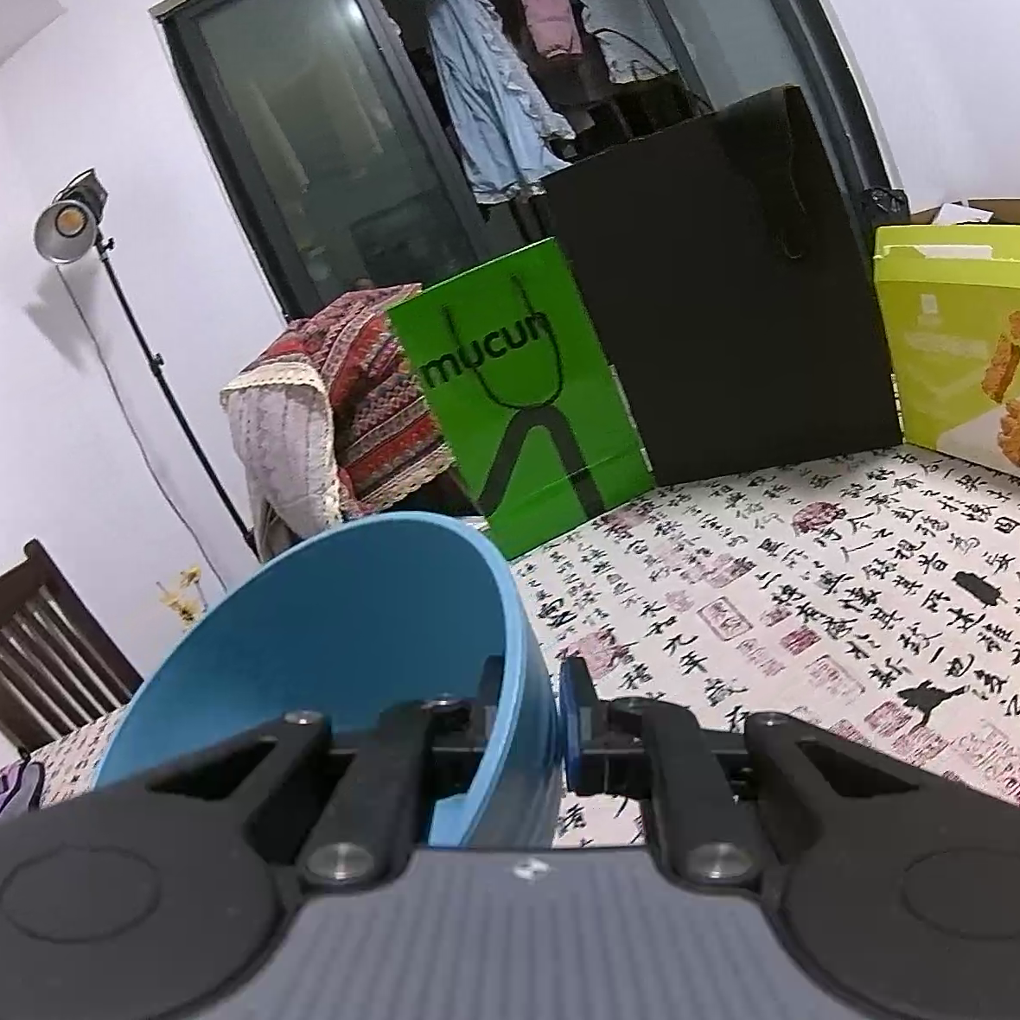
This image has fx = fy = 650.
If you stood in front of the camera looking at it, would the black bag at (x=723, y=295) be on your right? no
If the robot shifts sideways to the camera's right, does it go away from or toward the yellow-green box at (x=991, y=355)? toward
